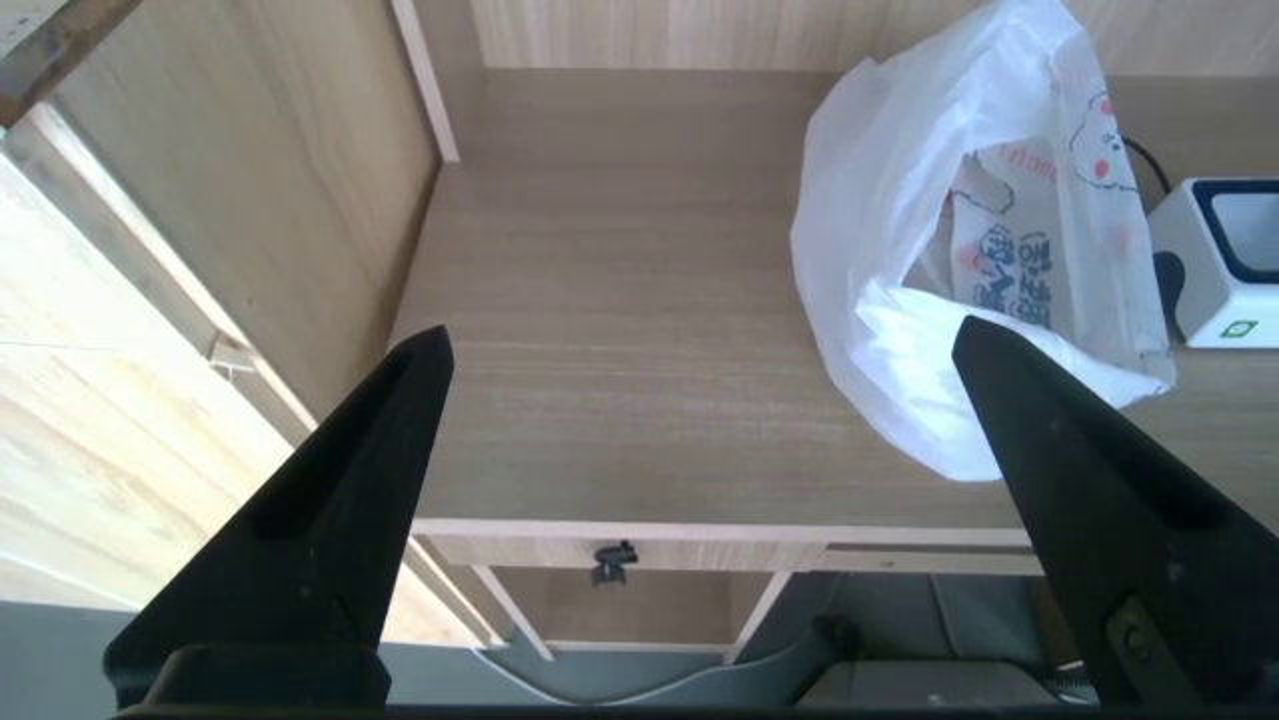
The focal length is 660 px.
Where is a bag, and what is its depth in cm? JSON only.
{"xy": [970, 217], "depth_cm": 52.2}
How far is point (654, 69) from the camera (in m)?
0.651
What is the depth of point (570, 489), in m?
0.411
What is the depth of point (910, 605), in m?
1.061
